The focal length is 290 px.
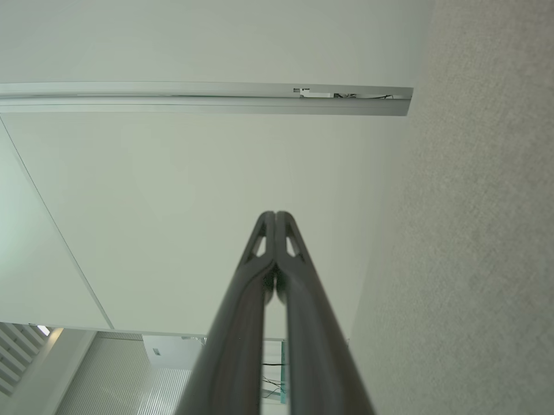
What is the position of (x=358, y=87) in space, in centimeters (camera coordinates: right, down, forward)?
(17.7, -26.3, 60.8)

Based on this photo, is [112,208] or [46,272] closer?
[112,208]

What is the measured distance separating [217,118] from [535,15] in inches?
24.03

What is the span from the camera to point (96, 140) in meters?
0.723

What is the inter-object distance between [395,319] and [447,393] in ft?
0.385

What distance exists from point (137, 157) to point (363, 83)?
0.595m

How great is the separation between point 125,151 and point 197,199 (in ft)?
0.737

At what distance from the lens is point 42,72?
63.4 centimetres

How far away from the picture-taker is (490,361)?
0.603 feet

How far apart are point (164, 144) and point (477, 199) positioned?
2.294 ft

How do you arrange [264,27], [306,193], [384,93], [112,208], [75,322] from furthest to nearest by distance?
[75,322], [112,208], [306,193], [384,93], [264,27]

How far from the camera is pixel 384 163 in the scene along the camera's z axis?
2.321 feet

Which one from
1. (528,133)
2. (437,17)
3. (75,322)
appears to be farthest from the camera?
(75,322)

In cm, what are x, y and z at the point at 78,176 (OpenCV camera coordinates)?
(-56.5, -9.0, 78.8)

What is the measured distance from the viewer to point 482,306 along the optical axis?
19.4 centimetres

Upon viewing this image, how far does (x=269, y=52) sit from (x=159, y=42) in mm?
235

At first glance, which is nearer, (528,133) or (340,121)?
(528,133)

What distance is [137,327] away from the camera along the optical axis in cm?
123.6

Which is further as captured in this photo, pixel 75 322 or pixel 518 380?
pixel 75 322

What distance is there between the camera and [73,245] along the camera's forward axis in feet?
3.122

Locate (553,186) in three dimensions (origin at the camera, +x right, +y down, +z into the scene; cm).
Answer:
(14.5, -1.1, 14.1)

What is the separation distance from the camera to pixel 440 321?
24.6 cm

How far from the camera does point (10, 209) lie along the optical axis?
0.865 metres
